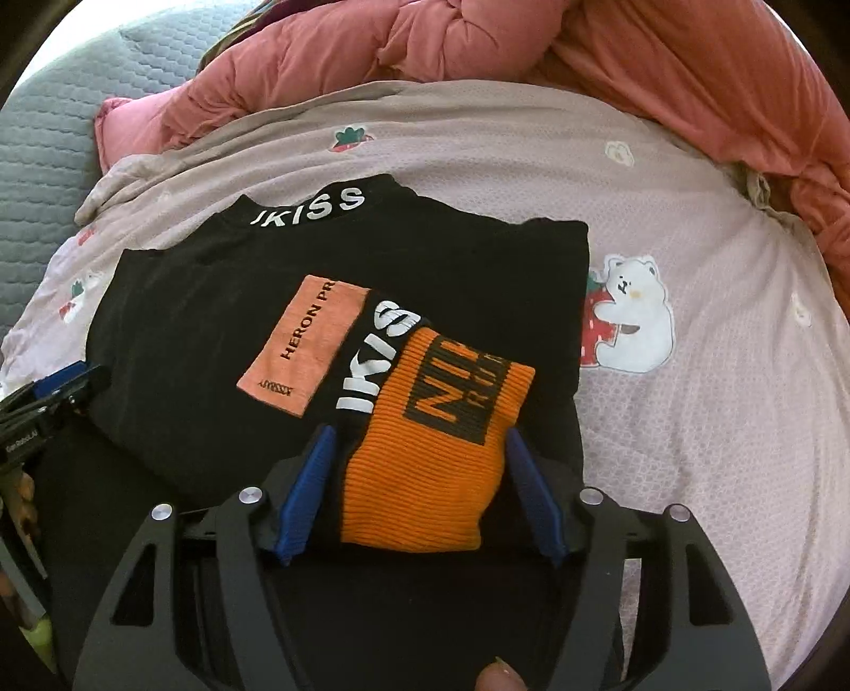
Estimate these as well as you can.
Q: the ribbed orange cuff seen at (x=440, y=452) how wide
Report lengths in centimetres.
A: 5.0 centimetres.
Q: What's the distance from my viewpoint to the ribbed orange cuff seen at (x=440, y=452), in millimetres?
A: 106 millimetres.
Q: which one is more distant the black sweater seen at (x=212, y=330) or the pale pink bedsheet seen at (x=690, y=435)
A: The black sweater.
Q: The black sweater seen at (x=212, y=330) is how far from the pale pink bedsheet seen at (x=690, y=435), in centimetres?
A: 25.9 centimetres.
